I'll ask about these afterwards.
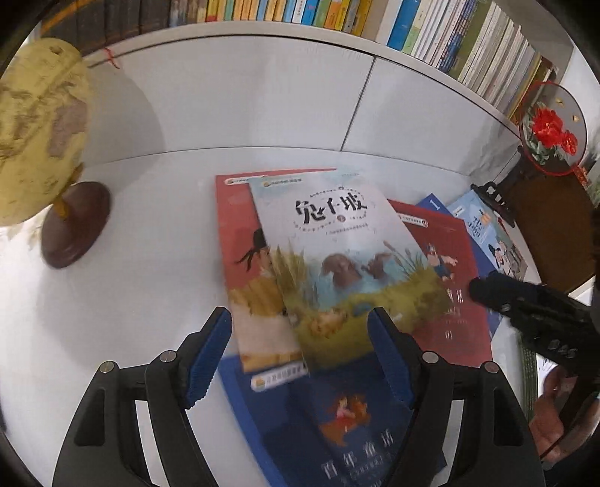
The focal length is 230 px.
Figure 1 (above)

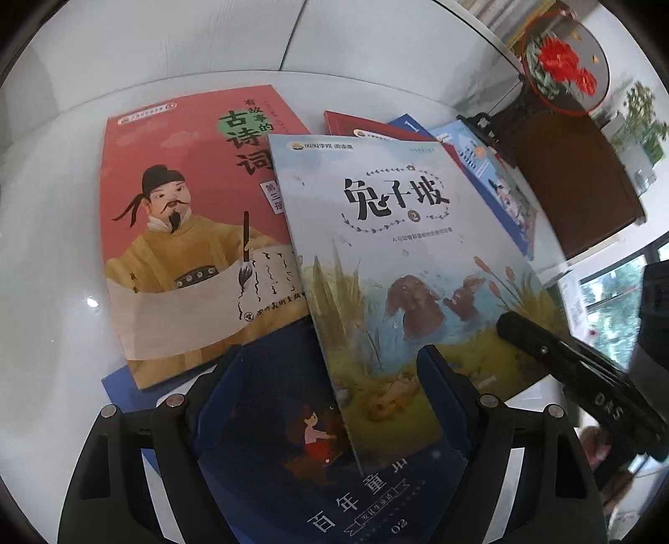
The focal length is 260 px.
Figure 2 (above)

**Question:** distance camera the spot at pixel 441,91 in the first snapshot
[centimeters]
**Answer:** 24.3 cm

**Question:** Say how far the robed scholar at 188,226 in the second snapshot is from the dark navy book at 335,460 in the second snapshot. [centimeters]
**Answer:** 15.1 cm

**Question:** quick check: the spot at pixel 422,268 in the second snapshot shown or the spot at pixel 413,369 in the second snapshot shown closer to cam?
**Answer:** the spot at pixel 413,369 in the second snapshot shown

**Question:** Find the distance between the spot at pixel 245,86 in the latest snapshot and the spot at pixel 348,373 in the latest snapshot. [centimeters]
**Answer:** 27.2 cm

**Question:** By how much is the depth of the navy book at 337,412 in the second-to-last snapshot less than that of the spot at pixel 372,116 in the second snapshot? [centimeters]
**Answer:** 8.3 cm

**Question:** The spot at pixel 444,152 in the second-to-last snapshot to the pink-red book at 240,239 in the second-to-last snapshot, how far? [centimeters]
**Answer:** 41.7 cm

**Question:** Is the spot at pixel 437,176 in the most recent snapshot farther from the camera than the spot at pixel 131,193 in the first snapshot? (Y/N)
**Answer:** N

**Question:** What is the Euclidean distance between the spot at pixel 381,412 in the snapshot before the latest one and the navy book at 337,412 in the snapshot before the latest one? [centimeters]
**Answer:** 4.4 cm

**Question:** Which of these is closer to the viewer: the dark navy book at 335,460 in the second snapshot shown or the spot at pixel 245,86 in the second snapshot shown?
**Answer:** the dark navy book at 335,460 in the second snapshot shown

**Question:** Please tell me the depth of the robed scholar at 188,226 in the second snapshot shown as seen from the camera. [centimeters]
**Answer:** 12.6 cm

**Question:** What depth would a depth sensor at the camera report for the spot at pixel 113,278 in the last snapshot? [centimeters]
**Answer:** 9.9 cm

